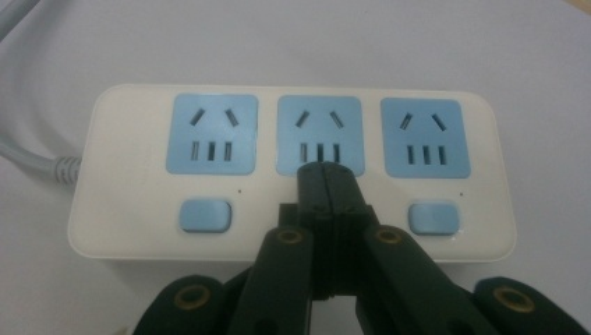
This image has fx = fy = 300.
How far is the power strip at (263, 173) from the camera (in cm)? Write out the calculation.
Physical size ~ 16.3 cm
Edge pixels: (80, 171), (504, 177)
Size in pixels = sqrt((504 - 80)**2 + (177 - 171)**2) = 424 px
Depth = focal length * physical size / size in pixels = 300 * 16.3 / 424 = 11.5 cm
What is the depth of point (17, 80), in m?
0.16
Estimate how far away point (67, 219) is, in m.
0.14
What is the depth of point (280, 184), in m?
0.11
